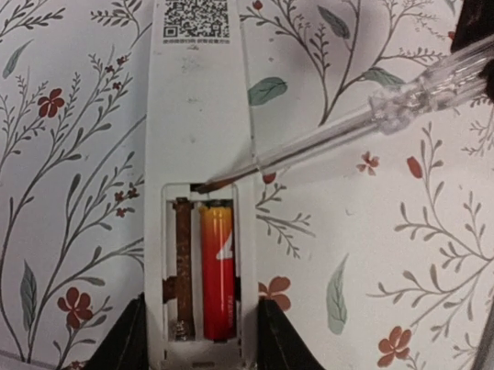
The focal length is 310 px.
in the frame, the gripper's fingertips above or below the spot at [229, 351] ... Above
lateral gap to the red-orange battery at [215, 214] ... Right 0.4 cm
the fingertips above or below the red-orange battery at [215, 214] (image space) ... Below
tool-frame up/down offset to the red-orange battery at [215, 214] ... Up 3.0 cm
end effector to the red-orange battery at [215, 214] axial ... 1.6 cm
